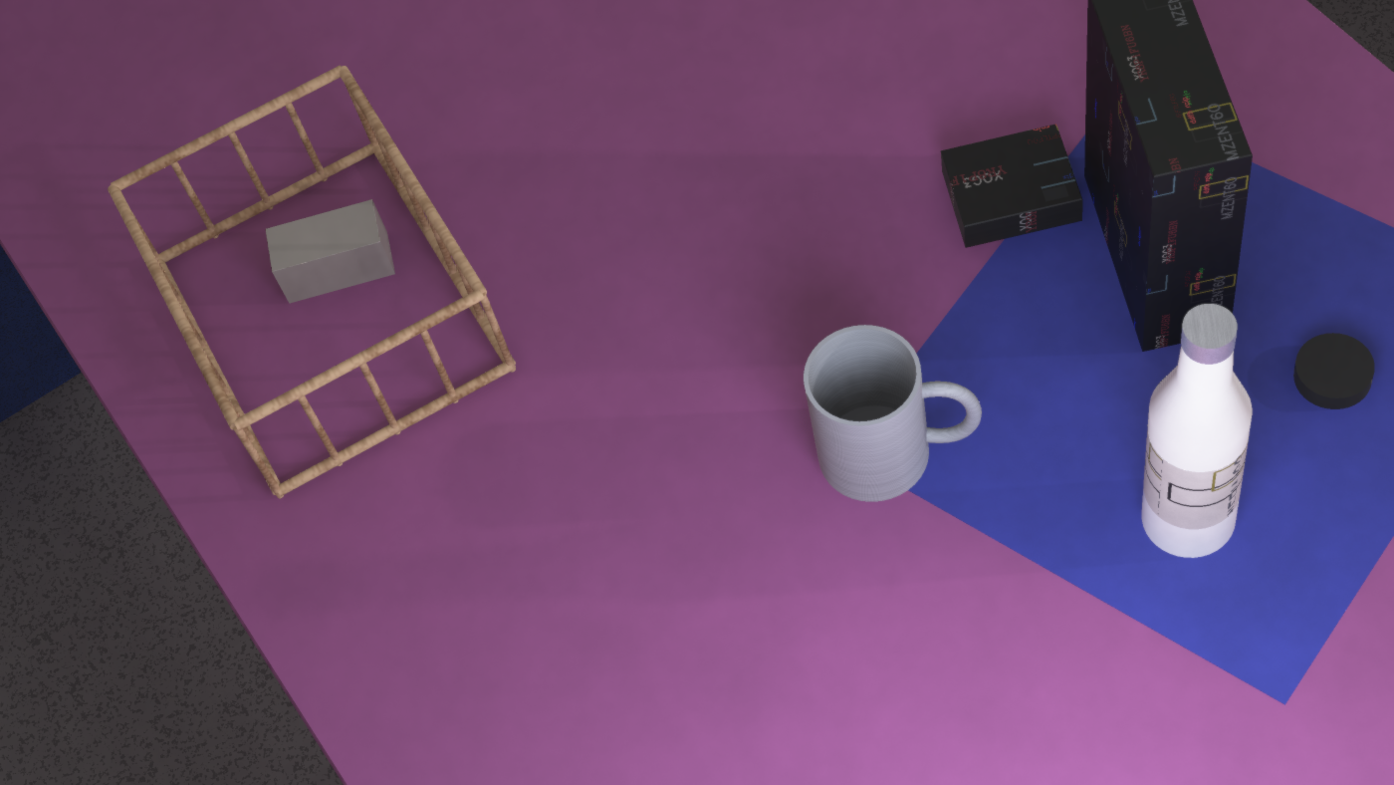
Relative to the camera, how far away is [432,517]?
1500 mm

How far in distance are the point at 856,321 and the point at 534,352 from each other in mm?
231

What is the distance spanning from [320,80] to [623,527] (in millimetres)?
404

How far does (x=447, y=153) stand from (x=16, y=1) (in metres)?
0.427

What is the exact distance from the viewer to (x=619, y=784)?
1380mm

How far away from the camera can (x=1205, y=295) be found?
143.9cm

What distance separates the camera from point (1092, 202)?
5.103 ft

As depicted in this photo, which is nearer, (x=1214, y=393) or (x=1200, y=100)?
(x=1214, y=393)

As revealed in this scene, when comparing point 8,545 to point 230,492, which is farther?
point 8,545

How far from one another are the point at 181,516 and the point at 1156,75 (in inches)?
28.63

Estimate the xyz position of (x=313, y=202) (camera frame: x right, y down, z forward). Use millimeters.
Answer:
(-291, -144, 1656)

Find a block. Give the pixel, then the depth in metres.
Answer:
[330,251], 1.576 metres

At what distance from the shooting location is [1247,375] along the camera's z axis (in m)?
1.467

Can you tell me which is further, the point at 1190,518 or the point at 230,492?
the point at 230,492

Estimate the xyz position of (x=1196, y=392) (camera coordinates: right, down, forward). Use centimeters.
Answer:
(28.8, 0.0, 125.8)

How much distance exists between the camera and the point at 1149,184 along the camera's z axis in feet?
4.377

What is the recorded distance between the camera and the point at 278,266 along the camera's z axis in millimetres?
1576

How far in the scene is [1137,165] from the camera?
135.9 cm

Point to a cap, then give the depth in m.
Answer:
(1333,371), 1.442 m
